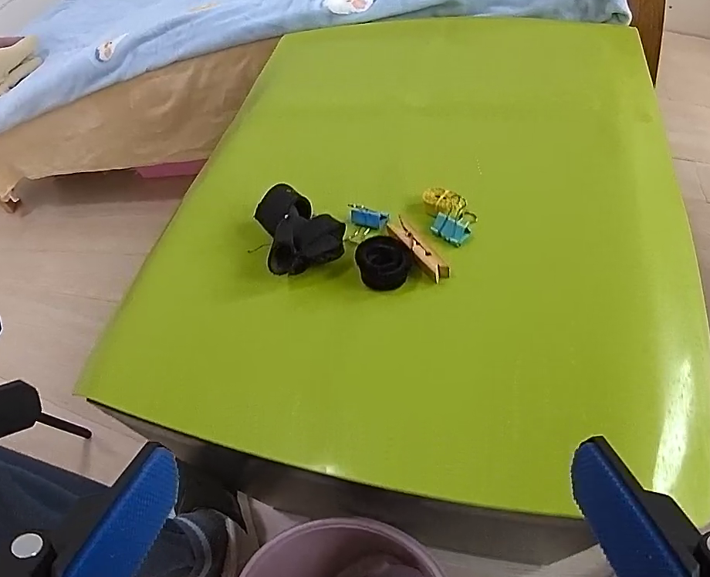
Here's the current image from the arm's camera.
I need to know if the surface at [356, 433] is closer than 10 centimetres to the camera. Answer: no
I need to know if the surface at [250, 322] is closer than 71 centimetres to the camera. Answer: yes
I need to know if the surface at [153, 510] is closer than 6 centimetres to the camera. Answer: no
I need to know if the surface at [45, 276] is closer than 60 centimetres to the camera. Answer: no
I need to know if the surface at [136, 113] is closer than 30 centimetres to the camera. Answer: no
